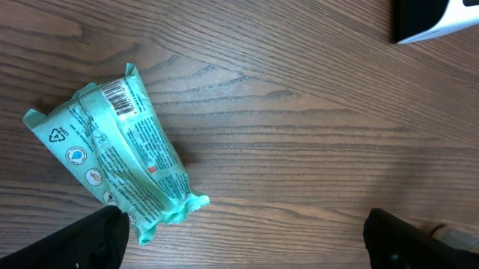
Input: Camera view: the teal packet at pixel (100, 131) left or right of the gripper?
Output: left
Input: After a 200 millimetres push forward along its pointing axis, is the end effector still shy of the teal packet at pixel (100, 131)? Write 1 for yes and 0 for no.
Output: 0
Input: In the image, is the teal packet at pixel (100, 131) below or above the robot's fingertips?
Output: above
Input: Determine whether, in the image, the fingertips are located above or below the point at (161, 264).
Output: above
